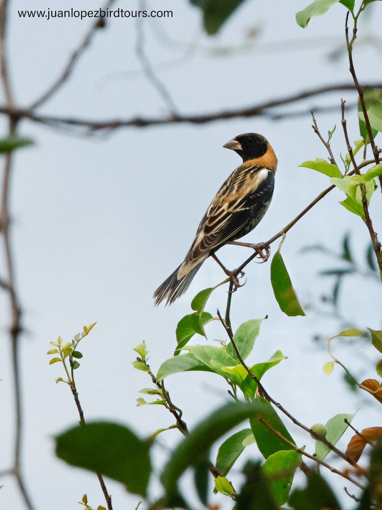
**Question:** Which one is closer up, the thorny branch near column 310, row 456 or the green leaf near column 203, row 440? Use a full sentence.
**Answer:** Between the thorny branch near column 310, row 456 and the green leaf near column 203, row 440, the one more in the foreground is the green leaf.

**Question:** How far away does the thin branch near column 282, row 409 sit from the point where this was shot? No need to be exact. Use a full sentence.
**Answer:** In this image, the depth of the thin branch near column 282, row 409 is roughly 82 cm.

